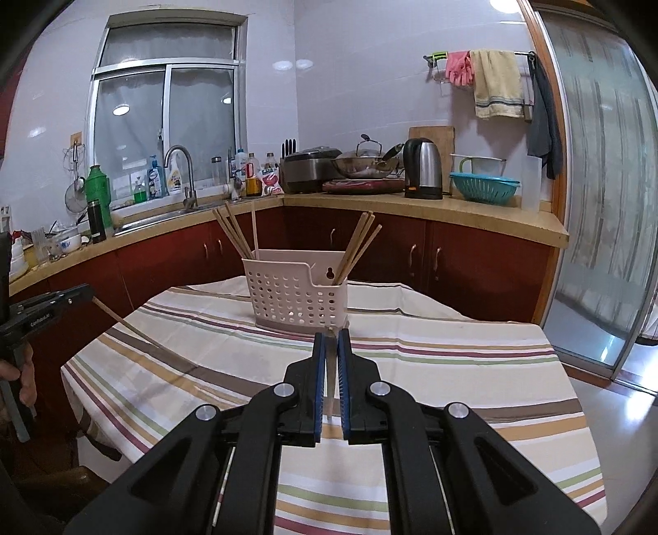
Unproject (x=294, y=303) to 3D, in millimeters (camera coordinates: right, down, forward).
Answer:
(-63, 44, 435)

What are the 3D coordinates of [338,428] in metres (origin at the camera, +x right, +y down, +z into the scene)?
(0.010, 0.187, 0.273)

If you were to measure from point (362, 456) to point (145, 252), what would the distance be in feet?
3.082

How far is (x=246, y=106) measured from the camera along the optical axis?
1371 millimetres

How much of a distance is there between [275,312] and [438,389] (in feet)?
1.016

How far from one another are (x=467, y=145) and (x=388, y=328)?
3.387 ft

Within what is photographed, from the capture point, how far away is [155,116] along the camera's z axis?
1.080 meters

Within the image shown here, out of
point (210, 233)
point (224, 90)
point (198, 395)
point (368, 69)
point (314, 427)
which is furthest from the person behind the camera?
point (224, 90)

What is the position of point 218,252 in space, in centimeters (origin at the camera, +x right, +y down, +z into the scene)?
(-46.6, -10.5, 97.6)

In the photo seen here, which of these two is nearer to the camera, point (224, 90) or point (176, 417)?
point (176, 417)

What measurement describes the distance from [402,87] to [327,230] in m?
0.939

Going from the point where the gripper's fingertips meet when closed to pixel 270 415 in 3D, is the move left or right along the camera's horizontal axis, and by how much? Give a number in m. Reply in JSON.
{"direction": "left", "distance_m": 0.018}

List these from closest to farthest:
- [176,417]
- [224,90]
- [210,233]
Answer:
[176,417] → [210,233] → [224,90]

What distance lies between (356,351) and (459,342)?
190 mm

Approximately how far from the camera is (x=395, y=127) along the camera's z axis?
1184mm

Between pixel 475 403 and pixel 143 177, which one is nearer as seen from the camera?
pixel 475 403

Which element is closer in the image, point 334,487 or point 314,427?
point 314,427

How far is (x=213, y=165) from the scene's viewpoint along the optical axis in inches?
56.23

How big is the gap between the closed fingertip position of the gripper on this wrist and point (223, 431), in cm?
7.8

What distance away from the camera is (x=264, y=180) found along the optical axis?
133.8cm

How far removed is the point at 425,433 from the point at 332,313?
0.378 meters

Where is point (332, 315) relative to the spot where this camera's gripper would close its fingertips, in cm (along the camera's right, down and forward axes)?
(0.3, 2.9, 30.6)

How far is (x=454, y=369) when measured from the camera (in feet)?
1.132

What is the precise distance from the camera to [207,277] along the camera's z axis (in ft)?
3.153

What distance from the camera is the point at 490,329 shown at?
0.426 m

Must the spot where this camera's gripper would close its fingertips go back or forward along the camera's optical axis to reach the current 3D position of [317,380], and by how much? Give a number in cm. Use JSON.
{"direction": "back", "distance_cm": 4.7}

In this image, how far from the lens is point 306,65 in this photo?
1.420 metres
